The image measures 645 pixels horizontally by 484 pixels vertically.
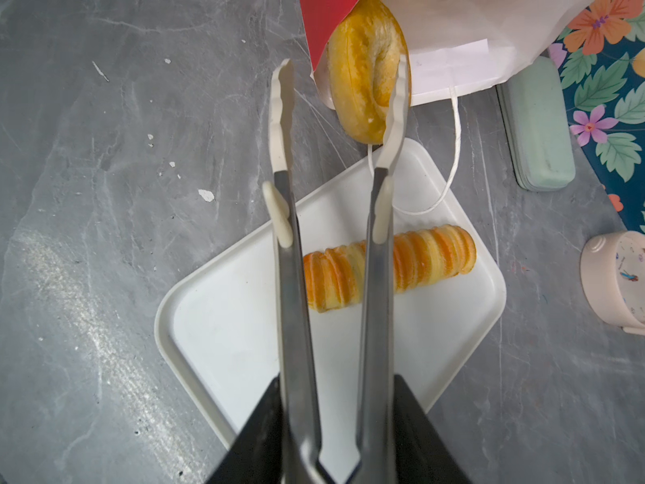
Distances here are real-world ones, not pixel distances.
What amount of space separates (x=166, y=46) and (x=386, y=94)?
0.677 feet

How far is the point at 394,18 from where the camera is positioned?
0.620 feet

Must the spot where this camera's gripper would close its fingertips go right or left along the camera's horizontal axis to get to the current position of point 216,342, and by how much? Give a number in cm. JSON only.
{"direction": "left", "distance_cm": 8.8}

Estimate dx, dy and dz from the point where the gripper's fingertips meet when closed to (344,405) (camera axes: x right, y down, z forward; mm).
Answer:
(17, 89, 150)

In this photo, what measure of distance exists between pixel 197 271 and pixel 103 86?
0.163 metres

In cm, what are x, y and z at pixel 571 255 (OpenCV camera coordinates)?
(35.5, 1.8, 36.8)

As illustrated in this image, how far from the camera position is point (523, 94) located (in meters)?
0.330

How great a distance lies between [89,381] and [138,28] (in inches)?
10.68

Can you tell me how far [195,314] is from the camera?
8.77 inches

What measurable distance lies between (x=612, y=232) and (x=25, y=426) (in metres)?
0.696

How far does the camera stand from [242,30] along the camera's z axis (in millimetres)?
271

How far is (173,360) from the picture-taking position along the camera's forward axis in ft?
0.683

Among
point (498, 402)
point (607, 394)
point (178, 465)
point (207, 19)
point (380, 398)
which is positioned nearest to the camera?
point (380, 398)

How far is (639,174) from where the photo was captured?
39.7 centimetres

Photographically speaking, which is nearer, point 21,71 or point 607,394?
point 21,71

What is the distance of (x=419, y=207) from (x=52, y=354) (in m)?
0.329

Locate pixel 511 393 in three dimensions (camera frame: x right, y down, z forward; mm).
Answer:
(218, 163, 306)

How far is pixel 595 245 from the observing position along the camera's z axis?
1.183 feet

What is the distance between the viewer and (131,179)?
226mm

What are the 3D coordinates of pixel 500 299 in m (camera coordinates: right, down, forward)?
(0.207, 0.063, 0.306)

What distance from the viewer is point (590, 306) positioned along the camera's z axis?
1.195 ft

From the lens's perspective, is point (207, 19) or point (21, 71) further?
point (207, 19)

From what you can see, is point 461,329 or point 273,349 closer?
point 273,349

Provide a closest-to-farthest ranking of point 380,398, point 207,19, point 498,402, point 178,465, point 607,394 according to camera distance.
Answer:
point 380,398 → point 178,465 → point 207,19 → point 498,402 → point 607,394

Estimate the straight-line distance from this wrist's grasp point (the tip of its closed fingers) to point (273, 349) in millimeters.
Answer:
152

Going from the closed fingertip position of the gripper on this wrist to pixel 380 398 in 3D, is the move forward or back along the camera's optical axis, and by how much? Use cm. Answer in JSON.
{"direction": "back", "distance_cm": 2.5}

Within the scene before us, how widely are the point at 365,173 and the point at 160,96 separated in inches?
7.85
